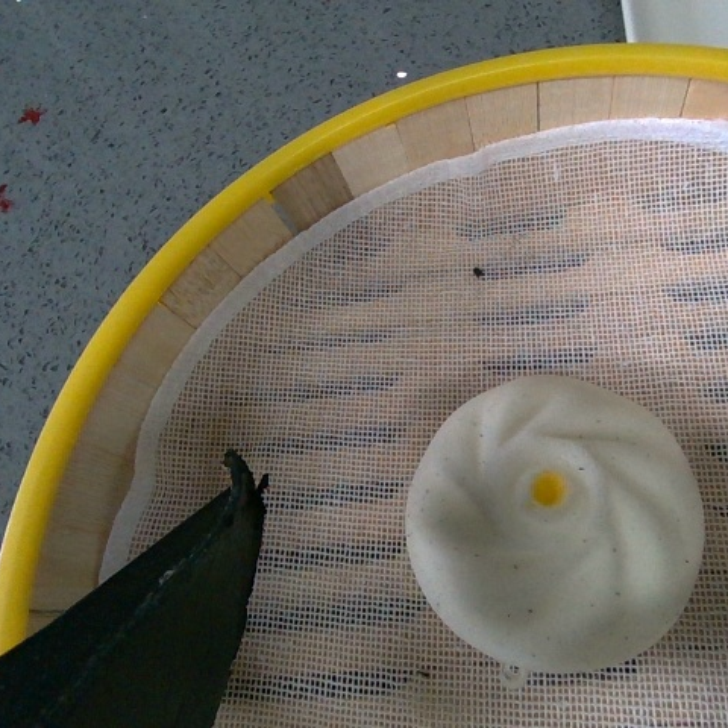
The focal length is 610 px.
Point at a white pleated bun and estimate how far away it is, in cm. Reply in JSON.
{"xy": [554, 525], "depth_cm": 10.2}
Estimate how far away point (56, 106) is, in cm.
25.8
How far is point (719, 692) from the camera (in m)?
0.114
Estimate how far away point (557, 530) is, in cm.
10.1
